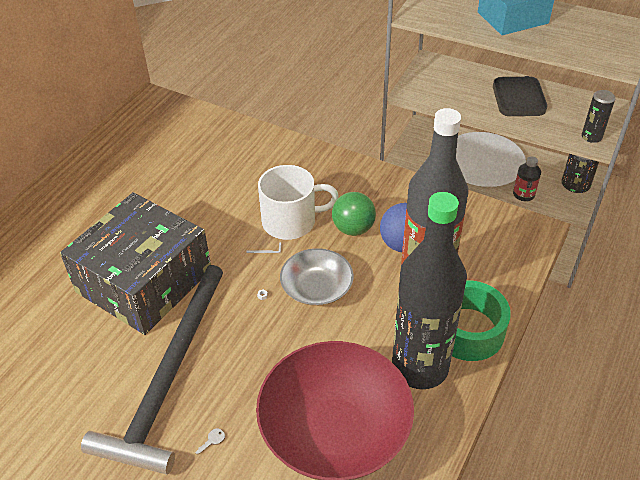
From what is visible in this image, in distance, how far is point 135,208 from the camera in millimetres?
1098

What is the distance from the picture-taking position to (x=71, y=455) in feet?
3.065

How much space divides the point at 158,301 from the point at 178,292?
0.041m

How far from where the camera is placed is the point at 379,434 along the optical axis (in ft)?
3.074

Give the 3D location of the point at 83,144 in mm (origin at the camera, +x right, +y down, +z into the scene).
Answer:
(-411, -166, 1333)

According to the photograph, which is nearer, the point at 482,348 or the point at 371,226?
the point at 482,348

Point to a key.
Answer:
(212, 440)

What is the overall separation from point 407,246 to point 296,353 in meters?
0.209

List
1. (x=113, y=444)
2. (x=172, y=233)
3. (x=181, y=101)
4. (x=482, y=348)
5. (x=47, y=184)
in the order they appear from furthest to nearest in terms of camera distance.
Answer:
(x=181, y=101) → (x=47, y=184) → (x=172, y=233) → (x=482, y=348) → (x=113, y=444)

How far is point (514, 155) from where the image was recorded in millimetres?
2286

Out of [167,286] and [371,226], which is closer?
[167,286]

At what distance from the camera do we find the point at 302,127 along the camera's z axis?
2.807 m

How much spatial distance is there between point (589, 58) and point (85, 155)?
1185 millimetres

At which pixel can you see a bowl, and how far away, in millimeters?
[316, 276], 1116 millimeters

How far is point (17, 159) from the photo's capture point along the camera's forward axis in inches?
48.25

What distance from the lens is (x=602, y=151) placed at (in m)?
1.948

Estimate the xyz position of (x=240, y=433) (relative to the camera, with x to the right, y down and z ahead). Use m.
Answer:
(-0.099, 0.240, 0.951)

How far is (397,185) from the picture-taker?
4.101ft

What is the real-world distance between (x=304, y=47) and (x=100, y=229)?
2242 millimetres
